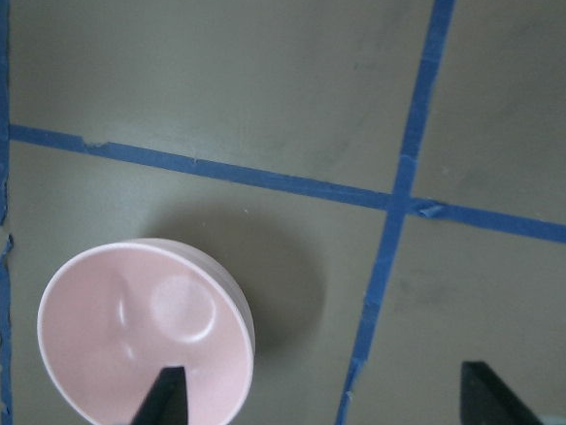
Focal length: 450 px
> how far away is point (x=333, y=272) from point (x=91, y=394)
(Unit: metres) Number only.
0.158
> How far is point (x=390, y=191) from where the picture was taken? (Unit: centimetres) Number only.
24.6
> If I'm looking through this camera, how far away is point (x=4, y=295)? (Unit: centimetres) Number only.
31.1
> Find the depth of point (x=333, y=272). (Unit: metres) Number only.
0.264
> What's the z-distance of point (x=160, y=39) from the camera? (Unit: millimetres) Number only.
247
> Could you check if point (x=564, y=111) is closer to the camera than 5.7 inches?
no
